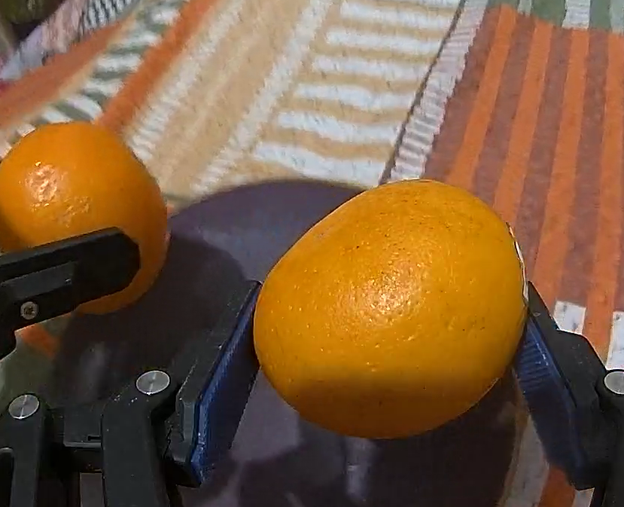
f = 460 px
From this vantage point, how far off is pixel (362, 288) in centimeters?
=> 8 centimetres
Would you say pixel (262, 35) sits under 67 centimetres away from the camera? Write 1 for yes and 0 for no.
=> 1
Find the distance between pixel (173, 180) and the camera. (Unit: centimeters)
=> 26 centimetres
Say the depth of pixel (275, 64). (Unit: centimeters)
=> 28 centimetres
how far away is pixel (525, 463) from the camera in this shot
(Unit: centimeters)
=> 13 centimetres
Find the depth of pixel (551, 346). (Unit: centimeters)
=> 8 centimetres
Check: pixel (159, 145) nearer than 60 centimetres to camera? Write 1 for yes and 0 for no.
=> 1
